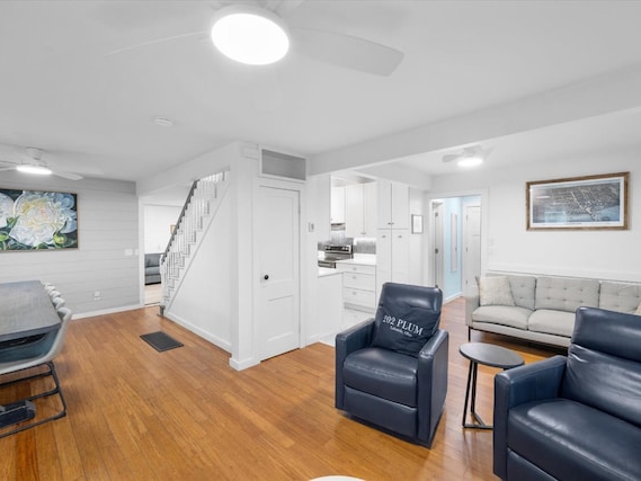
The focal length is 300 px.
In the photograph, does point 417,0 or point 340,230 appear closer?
point 417,0

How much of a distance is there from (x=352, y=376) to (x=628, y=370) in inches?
65.0

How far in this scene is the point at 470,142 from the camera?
2557 mm

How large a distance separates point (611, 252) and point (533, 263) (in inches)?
32.6

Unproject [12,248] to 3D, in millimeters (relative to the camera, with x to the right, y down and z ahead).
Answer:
(-4707, 121, 4397)

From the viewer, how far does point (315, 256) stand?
157 inches

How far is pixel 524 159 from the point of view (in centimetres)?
434

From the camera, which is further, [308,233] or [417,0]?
[308,233]

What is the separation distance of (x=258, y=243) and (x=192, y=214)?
6.81 ft

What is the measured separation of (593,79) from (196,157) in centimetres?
392

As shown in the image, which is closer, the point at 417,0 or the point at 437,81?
the point at 417,0

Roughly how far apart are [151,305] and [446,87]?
627 centimetres

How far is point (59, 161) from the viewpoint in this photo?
3916mm

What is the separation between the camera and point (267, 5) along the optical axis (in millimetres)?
1020

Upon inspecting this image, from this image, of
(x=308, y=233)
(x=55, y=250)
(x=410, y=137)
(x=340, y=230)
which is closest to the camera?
(x=410, y=137)

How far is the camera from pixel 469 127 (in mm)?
2539

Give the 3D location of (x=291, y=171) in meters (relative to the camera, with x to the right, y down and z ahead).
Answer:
(-0.39, -0.90, 3.89)

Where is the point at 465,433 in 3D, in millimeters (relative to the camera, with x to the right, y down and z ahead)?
(1067, 1418, 2226)

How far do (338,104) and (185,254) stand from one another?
3664 millimetres

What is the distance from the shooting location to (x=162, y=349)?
375 centimetres

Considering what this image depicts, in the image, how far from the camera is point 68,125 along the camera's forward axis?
2672 mm

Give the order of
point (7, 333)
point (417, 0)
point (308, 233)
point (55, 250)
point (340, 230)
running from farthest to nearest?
point (340, 230) → point (55, 250) → point (308, 233) → point (7, 333) → point (417, 0)

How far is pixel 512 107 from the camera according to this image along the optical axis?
2.33 metres
